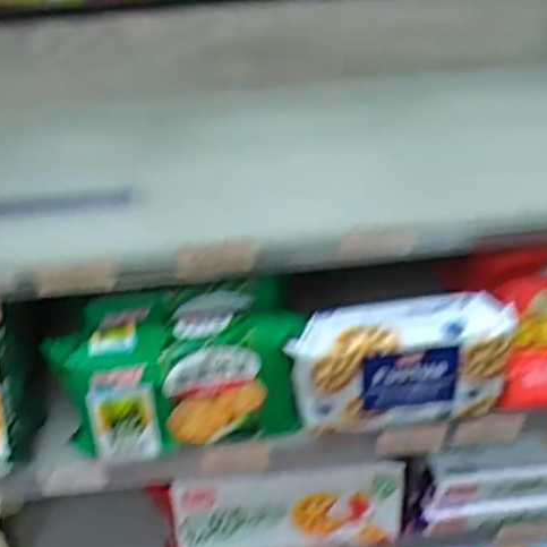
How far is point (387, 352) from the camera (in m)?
0.574
